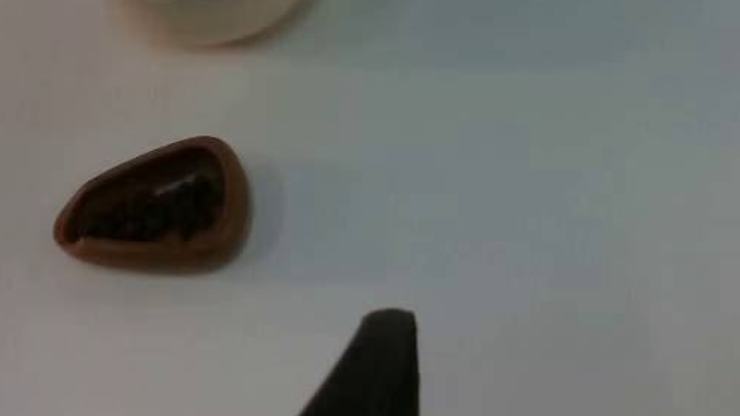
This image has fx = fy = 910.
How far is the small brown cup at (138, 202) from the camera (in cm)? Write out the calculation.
True span ~ 9.1 cm
Edge pixels: (69, 202), (246, 202)
Span in pixels = 246 - 69 = 177 px
Depth = focal length * true span / span in pixels = 910 * 9.1 / 177 = 46.8 cm
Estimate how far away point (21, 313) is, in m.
0.45
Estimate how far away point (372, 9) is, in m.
0.58
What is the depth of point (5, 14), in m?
0.59
